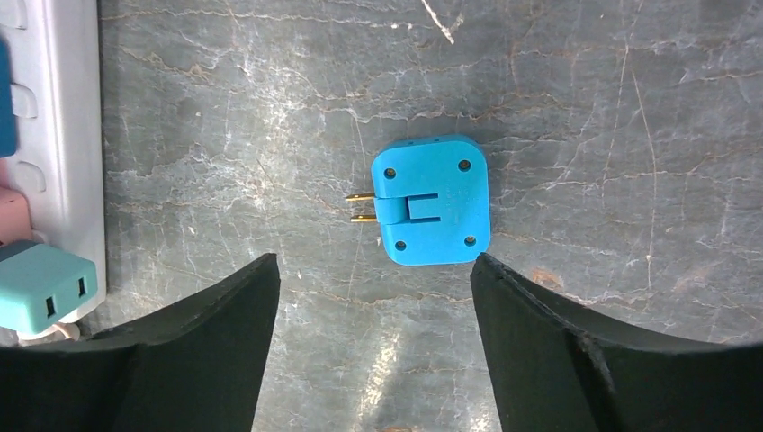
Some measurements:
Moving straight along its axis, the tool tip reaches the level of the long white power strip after 9.6 cm.
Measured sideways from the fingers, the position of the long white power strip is 14.9 cm left.
